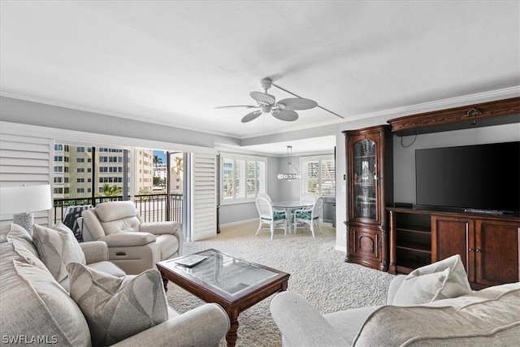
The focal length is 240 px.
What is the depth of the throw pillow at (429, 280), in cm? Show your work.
Edges: (386, 298), (466, 273)
Actual size: about 39.6 cm
Apparent size = sqrt((466 - 386)^2 + (298 - 273)^2) = 84 px
Distance from the camera = focal length * actual size / apparent size = 240 * 39.6 / 84 = 113.1 cm
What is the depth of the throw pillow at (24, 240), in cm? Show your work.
Edges: (5, 238), (39, 257)
Actual size: about 27.2 cm
Apparent size = sqrt((39 - 5)^2 + (257 - 238)^2) = 39 px
Distance from the camera = focal length * actual size / apparent size = 240 * 27.2 / 39 = 167.4 cm
